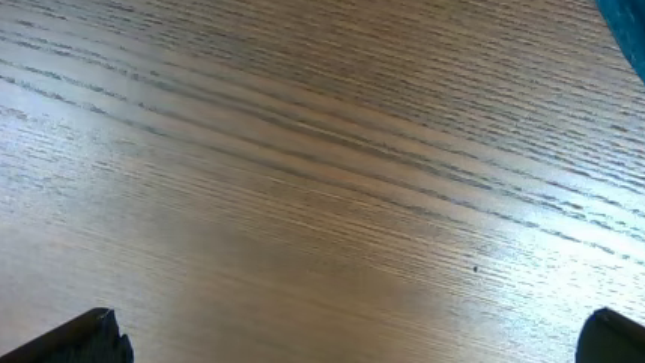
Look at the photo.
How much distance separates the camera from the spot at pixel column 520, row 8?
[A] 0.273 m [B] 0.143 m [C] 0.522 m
B
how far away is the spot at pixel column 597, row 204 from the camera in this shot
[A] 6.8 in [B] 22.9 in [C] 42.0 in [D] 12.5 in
A
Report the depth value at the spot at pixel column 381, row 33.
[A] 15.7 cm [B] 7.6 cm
A
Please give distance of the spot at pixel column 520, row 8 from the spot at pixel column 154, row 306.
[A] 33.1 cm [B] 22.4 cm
B
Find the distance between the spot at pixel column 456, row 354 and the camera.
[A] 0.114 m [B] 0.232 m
B
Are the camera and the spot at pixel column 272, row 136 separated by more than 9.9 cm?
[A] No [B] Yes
B
